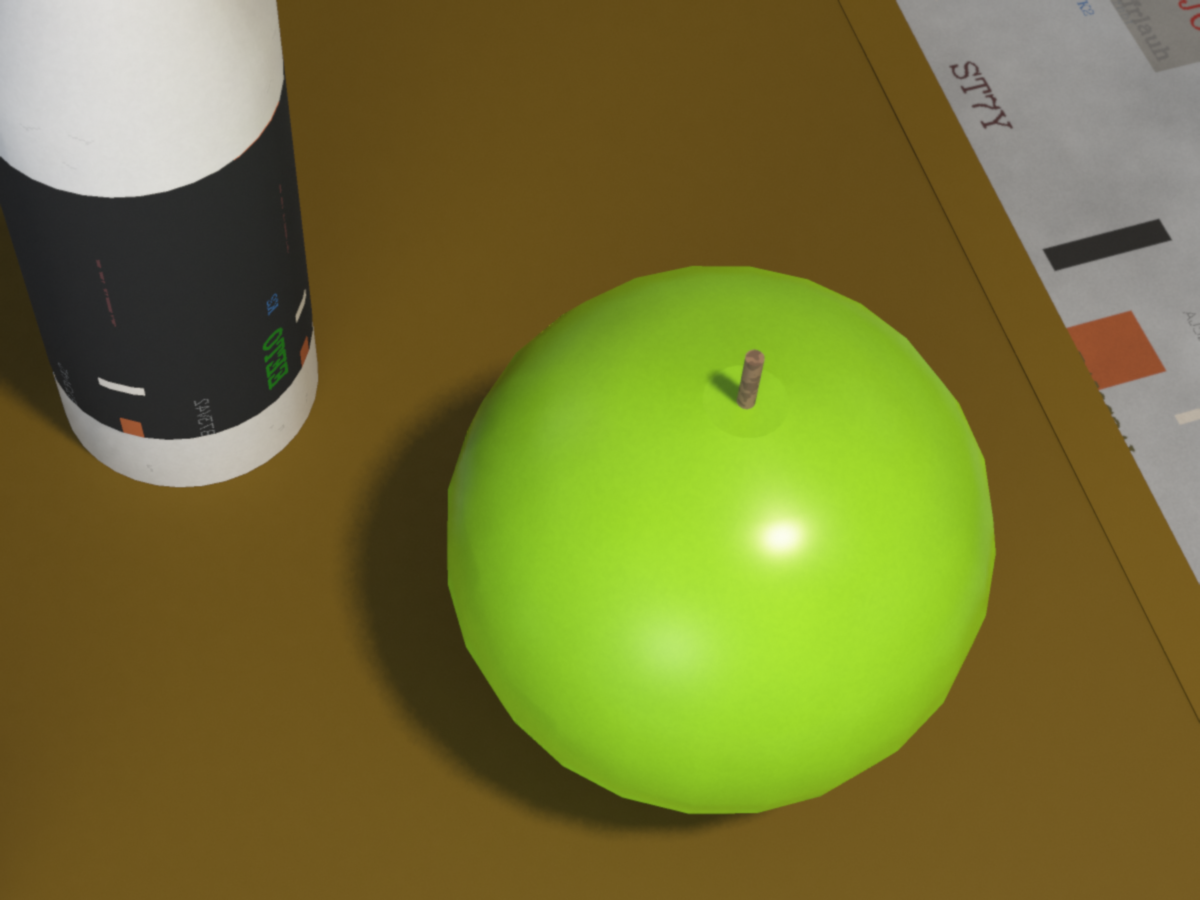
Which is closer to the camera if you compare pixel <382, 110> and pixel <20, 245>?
It looks like pixel <20, 245> is nearer.

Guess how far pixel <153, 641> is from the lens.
Somewhere near 13.0 in.

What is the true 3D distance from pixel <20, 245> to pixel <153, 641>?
They're about 2.7 in apart.

